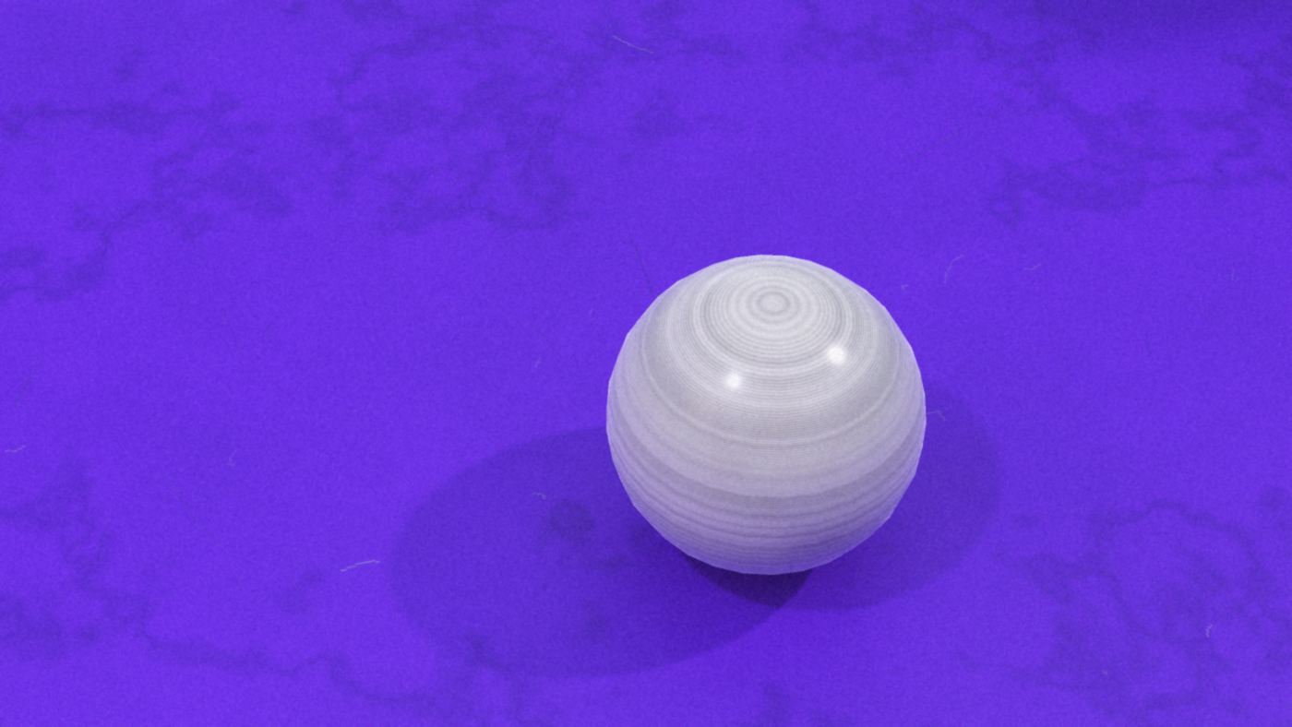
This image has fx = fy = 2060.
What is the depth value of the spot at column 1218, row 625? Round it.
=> It's about 44 cm away.
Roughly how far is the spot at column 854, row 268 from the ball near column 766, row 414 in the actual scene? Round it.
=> Straight line: 12 cm.
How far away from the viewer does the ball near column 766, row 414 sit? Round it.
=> It's 40 cm away.
